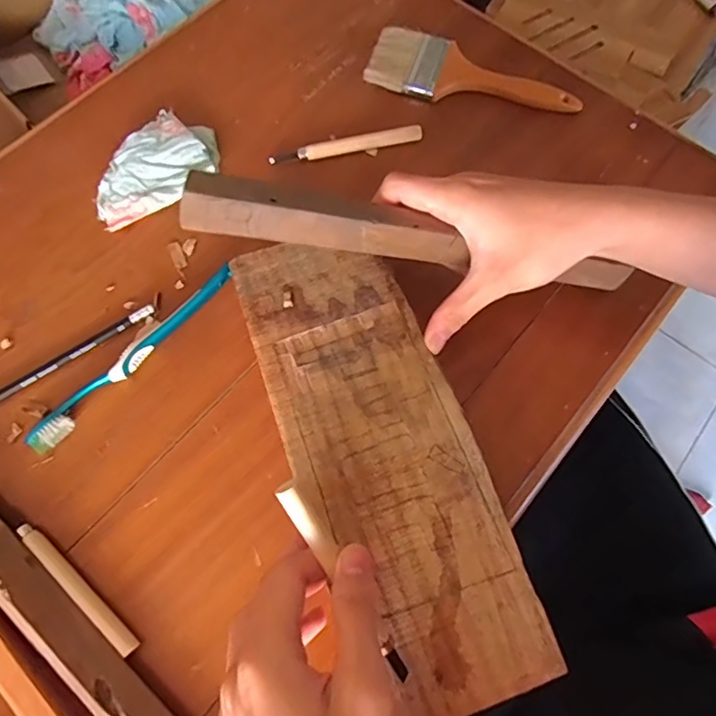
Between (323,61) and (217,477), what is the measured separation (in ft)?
1.267

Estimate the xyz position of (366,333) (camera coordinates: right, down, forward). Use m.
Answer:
(0.005, -0.016, 0.356)

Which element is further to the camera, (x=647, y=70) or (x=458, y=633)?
(x=647, y=70)

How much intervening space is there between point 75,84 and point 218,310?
1.468 feet

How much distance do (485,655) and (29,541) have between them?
0.936ft

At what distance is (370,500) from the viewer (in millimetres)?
319

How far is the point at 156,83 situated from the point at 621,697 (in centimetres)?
62.5

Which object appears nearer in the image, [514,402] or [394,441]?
[394,441]

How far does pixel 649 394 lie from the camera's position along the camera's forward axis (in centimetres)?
109.0

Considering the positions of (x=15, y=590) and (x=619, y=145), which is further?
(x=619, y=145)

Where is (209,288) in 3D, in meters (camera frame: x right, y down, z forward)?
(-0.111, -0.052, 0.398)

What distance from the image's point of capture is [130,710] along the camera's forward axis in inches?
11.78

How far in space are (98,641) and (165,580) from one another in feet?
0.155

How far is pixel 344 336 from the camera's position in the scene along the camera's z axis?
13.99 inches

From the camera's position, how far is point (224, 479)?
1.192 ft

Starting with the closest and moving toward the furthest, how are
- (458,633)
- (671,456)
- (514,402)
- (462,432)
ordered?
(458,633) < (462,432) < (514,402) < (671,456)

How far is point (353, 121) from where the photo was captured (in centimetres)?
46.3

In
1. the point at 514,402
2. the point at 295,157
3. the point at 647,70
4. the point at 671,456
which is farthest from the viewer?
the point at 671,456

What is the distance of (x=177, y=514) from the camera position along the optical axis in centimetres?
35.4

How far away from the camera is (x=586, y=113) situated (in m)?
0.475

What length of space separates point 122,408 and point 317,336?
150 mm

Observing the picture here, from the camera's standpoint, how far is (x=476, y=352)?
400 millimetres

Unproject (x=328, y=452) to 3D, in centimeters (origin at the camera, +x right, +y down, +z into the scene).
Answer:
(-1.8, 5.8, 32.8)
